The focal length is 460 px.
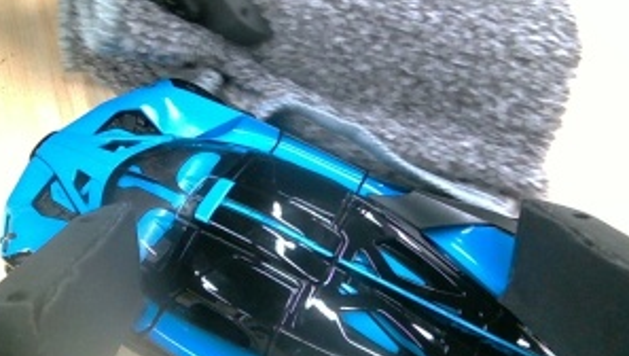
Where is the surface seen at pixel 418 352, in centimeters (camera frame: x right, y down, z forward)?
(2.0, 3.3, 8.7)

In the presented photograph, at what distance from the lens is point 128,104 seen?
123mm

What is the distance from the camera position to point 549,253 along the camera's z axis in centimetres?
7.6

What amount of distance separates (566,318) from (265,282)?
2.08 inches

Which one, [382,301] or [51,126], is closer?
[382,301]

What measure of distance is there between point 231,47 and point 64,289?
0.09m

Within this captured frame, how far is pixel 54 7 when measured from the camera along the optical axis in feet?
0.59

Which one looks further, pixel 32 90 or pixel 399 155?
pixel 32 90

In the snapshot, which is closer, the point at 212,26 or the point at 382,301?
the point at 382,301

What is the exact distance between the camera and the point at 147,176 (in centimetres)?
10.7

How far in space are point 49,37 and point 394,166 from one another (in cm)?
14.3

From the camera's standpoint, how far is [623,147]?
0.504 ft

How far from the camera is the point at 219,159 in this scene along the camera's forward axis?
0.361 ft

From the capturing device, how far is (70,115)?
0.15 meters

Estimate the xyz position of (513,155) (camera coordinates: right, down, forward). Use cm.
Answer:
(5.0, -0.6, 12.0)

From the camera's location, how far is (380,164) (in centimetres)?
11.9

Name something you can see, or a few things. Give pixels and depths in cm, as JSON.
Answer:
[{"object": "cloth", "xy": [426, 62], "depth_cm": 12.3}]
